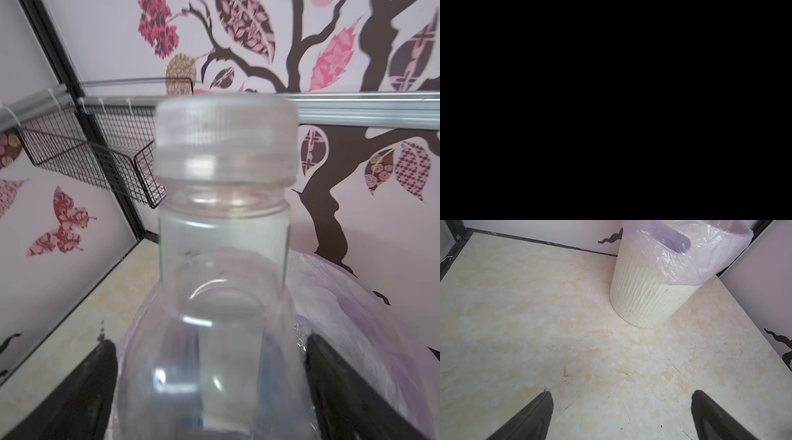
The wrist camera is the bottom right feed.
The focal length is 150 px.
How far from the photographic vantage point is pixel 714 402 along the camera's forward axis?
81 mm

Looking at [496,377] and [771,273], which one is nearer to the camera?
[496,377]

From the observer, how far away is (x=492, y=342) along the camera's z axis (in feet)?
1.085

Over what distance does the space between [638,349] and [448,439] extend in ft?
1.228

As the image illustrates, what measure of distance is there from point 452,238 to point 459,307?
0.308 meters

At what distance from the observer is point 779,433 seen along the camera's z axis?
16.20 inches

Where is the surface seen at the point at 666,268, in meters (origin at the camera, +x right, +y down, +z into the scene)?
(0.092, -0.106, 0.259)

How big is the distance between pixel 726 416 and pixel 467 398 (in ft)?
1.237

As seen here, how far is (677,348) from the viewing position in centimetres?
46.1

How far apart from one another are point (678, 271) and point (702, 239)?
5.7cm

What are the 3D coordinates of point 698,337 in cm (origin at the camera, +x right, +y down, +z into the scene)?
(28.4, 2.3, 50.9)

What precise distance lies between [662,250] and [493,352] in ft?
1.257

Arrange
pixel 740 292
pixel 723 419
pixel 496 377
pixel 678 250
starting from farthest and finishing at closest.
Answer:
1. pixel 740 292
2. pixel 496 377
3. pixel 678 250
4. pixel 723 419

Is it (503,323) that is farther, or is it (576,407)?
(503,323)

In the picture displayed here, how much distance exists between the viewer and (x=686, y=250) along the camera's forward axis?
0.776ft

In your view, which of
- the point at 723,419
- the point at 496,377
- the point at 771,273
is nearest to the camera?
the point at 723,419

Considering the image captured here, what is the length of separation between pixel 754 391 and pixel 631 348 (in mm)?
407

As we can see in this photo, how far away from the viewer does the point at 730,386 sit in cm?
44.6

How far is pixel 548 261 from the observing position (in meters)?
0.495

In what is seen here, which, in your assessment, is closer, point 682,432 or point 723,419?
point 723,419

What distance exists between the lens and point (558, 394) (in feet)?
1.042

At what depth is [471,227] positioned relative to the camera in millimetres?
490

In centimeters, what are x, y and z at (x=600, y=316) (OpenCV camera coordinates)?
(-4.5, -3.9, 44.1)
